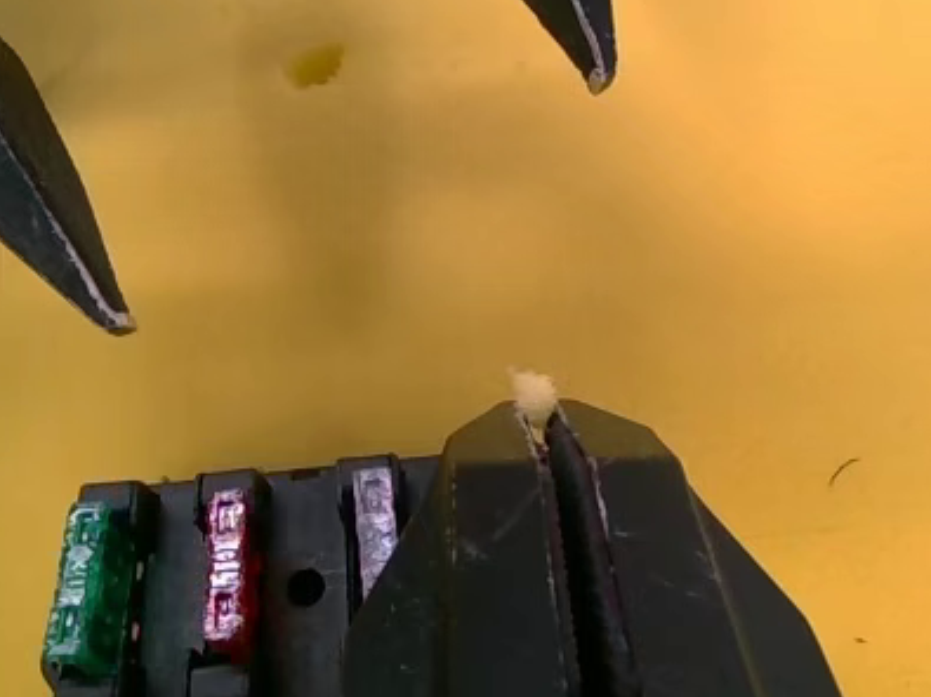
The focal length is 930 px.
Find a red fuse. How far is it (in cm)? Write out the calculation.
Location: (229, 620)
Opposite edges: (230, 490), (230, 662)
Apparent size = 662 - 490 = 172 px
Actual size ≈ 2.2 cm
Depth = focal length · actual size / apparent size = 930 · 2.2 / 172 = 11.9 cm
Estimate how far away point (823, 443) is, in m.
0.144
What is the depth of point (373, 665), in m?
0.062
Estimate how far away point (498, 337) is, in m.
0.159
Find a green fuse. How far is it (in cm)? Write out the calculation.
Location: (88, 615)
Opposite edges: (78, 672), (108, 510)
Apparent size = √((108 - 78)² + (672 - 510)²) = 165 px
Actual size ≈ 2.1 cm
Depth = focal length · actual size / apparent size = 930 · 2.1 / 165 = 11.8 cm
